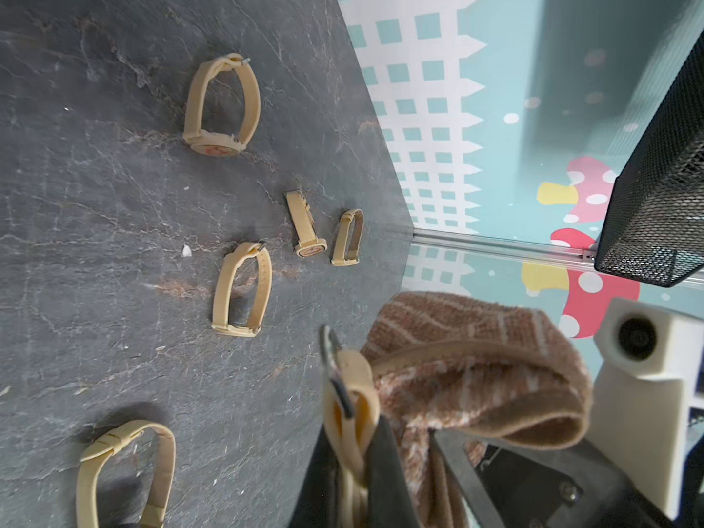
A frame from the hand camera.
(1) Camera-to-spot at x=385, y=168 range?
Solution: 75.9 centimetres
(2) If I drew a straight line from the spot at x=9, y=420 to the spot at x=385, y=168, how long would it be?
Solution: 70.2 centimetres
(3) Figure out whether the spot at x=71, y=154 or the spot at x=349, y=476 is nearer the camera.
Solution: The spot at x=349, y=476
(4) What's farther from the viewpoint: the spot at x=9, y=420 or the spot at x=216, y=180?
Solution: The spot at x=216, y=180
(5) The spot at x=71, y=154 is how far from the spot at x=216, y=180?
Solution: 9.6 centimetres
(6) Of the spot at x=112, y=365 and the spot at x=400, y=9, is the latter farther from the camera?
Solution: Yes
